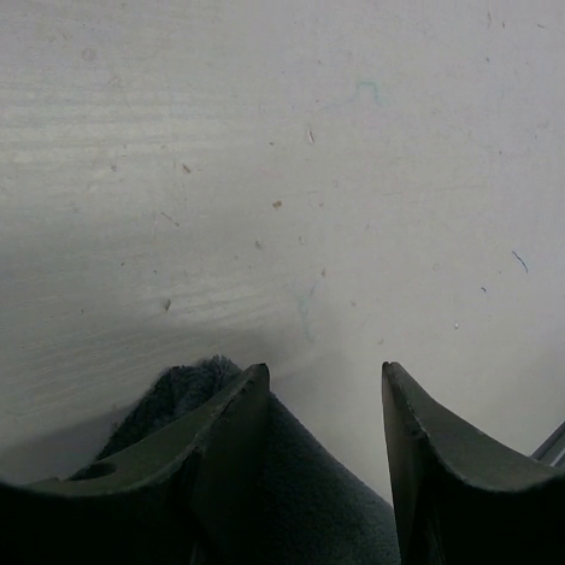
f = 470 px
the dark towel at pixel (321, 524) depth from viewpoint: 141 millimeters
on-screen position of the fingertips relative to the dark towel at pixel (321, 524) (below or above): above
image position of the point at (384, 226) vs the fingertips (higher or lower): higher
